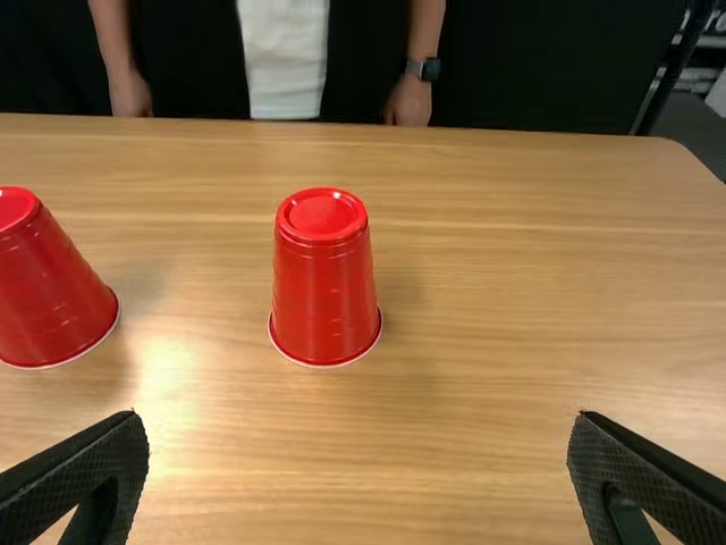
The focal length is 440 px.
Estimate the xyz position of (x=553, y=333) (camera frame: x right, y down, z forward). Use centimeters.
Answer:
(16.9, 5.0, 37.6)

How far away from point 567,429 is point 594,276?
0.180 meters

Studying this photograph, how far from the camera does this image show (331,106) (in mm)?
671

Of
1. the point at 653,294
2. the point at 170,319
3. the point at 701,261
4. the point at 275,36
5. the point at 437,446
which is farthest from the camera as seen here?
the point at 275,36

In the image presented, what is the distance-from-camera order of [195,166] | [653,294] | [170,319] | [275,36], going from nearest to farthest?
[170,319] < [653,294] < [195,166] < [275,36]

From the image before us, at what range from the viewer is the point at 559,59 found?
83.0cm

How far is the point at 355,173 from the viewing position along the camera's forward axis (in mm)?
553

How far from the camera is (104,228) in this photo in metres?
0.461

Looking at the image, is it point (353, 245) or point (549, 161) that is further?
point (549, 161)

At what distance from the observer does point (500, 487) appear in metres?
0.282

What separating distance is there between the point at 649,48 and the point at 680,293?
655 millimetres

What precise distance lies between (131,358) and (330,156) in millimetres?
355

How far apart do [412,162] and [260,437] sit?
0.401 m

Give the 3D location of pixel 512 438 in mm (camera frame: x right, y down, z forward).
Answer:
(110, 115, 307)

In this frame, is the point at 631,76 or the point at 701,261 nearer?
the point at 701,261

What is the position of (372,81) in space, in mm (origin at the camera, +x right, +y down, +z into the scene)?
(26, -293, 664)

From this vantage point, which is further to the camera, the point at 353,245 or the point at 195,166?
the point at 195,166

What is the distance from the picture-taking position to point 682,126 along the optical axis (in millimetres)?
1710

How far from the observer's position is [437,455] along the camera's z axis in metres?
0.296

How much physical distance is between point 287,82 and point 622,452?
65.9 cm

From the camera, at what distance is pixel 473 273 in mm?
427

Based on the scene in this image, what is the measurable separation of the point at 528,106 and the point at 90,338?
873mm

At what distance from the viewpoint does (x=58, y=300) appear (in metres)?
0.323
